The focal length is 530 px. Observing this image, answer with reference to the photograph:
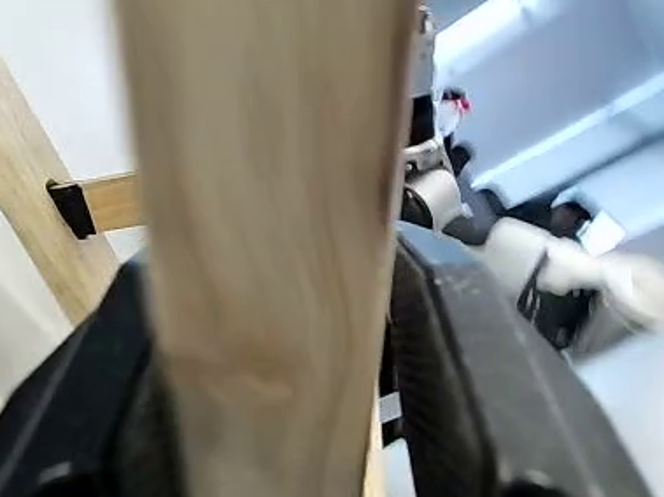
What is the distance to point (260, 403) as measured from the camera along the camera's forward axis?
63mm

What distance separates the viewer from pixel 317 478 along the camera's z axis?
0.226 feet

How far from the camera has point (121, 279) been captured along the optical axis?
0.228 ft

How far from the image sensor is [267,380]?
0.204 ft

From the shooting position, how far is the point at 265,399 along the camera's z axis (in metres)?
0.06

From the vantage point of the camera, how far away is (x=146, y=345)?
2.40 inches

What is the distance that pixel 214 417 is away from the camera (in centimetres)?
6.3

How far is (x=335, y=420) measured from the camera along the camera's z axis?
6.6 centimetres

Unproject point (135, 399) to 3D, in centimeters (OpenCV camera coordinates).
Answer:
(-2.1, 1.6, 5.7)

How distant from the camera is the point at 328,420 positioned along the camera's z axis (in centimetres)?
6.6

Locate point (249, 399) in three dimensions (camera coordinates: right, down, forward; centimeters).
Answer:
(-1.0, 1.8, 6.3)

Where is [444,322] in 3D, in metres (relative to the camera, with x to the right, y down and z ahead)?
(0.013, 0.009, 0.063)
